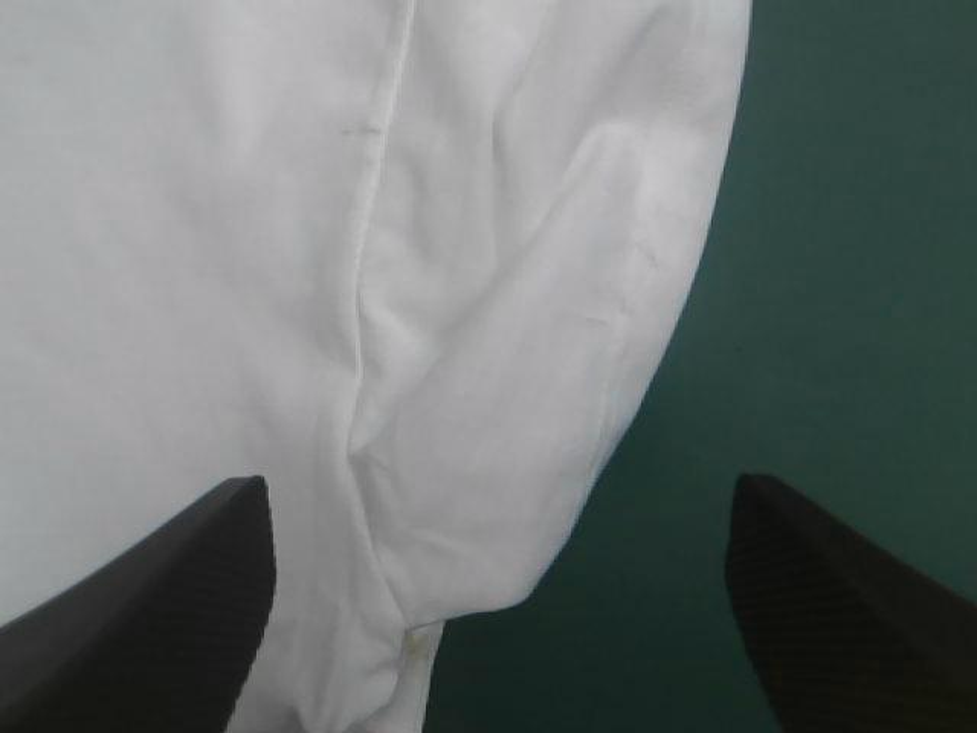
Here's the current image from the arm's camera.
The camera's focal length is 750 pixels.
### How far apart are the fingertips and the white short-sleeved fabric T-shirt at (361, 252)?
111 mm.

